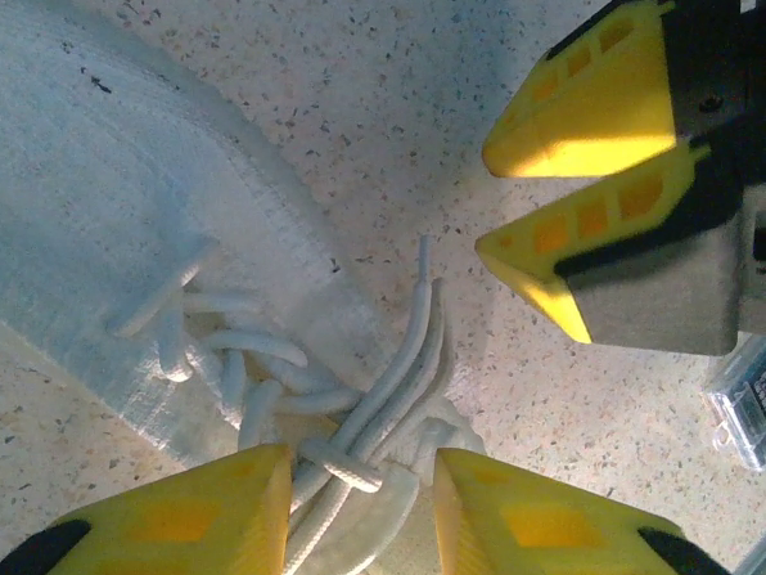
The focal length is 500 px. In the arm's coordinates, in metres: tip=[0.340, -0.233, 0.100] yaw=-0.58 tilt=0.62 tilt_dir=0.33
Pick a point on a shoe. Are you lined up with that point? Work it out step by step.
Shoe: at (111, 201)
Spot straight below the gripper: (331, 447)
Error right in the image ≈ -0.046 m
Error up in the image ≈ 0.058 m
Image right, in the arm's axes = (cos(yaw), sin(yaw)) = (cos(-0.58), sin(-0.58)) = (0.836, -0.548)
Image up, in the arm's axes = (-sin(yaw), cos(yaw)) = (0.548, 0.836)
Move = error right * image right + error up * image up = -0.046 * (0.836, -0.548) + 0.058 * (0.548, 0.836) = (-0.007, 0.074) m
New position = tip + move = (0.340, -0.233) + (-0.007, 0.074) = (0.333, -0.159) m
Distance to move = sqrt((-0.007)^2 + 0.074^2) = 0.074 m
Lined up (within 0.02 m)? 0.074 >= 0.02, so no
